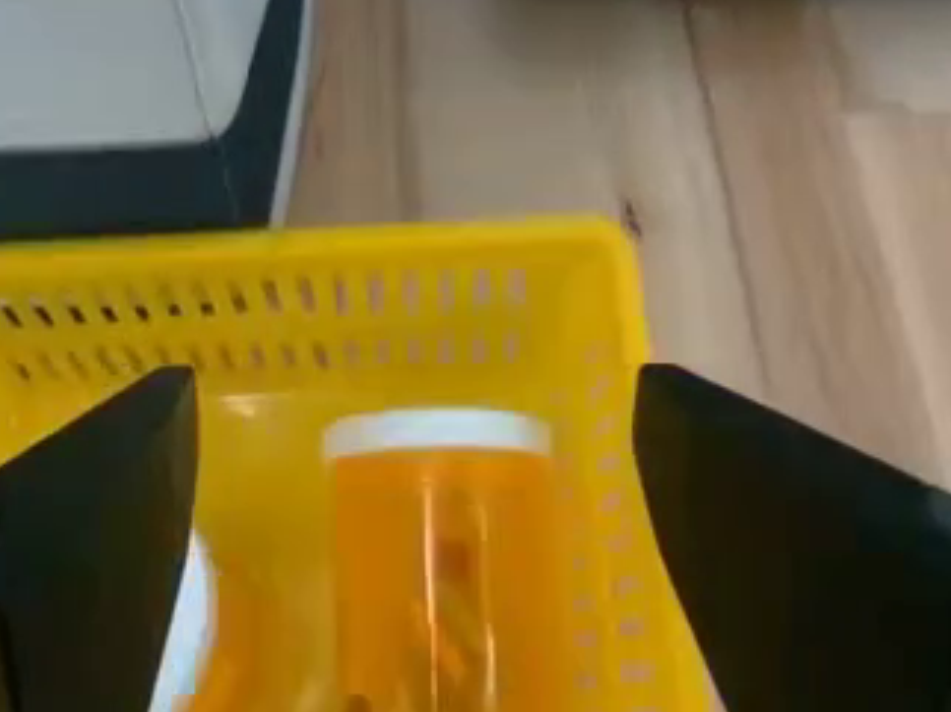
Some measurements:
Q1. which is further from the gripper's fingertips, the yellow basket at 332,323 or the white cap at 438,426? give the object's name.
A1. The yellow basket.

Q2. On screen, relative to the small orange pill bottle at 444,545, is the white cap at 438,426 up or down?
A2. Up.

